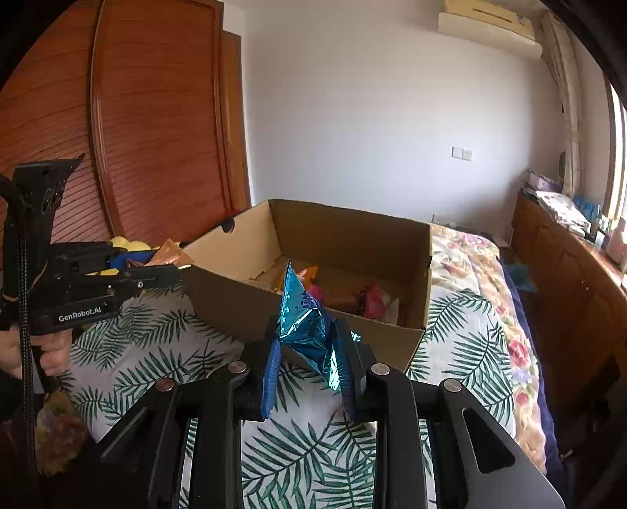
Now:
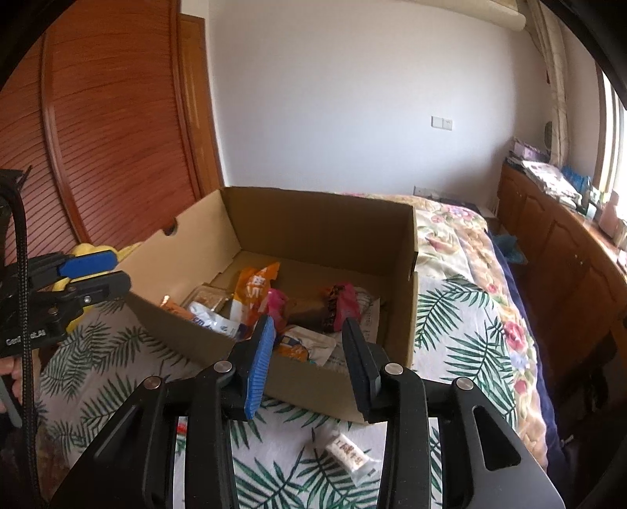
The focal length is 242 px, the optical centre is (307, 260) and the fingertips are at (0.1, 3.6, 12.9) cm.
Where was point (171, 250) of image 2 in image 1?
[227, 246]
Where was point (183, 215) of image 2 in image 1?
[239, 217]
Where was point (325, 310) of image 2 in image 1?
[356, 304]
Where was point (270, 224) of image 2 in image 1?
[311, 234]
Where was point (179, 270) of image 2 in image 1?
[230, 265]
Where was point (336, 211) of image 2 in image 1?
[367, 227]
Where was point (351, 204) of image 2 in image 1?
[380, 221]
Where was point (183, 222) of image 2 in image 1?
[238, 224]
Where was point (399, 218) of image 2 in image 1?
[418, 233]
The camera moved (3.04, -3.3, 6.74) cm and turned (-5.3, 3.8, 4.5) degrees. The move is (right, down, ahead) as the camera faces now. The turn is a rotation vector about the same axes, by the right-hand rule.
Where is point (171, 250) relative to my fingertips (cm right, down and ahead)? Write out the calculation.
In image 1: (227, 246)
Lens distortion: too large to triangulate
Depth by eye ≈ 29.0 cm
Right of the camera ≈ -18.4 cm
Down from the camera ≈ -1.3 cm
From the fingertips = (right, down, depth) − fingertips = (-18.4, -1.3, 29.0) − (0.1, 3.6, 12.9) = (-18.5, -4.9, 16.1) cm
Between the fingers? no
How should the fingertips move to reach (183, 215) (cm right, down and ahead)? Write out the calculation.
In image 1: (239, 217)
Lens distortion: too large to triangulate
Depth by eye ≈ 30.7 cm
Right of the camera ≈ -17.5 cm
Down from the camera ≈ -6.4 cm
From the fingertips = (right, down, depth) − fingertips = (-17.5, -6.4, 30.7) − (0.1, 3.6, 12.9) = (-17.6, -10.0, 17.8) cm
Between the fingers? no
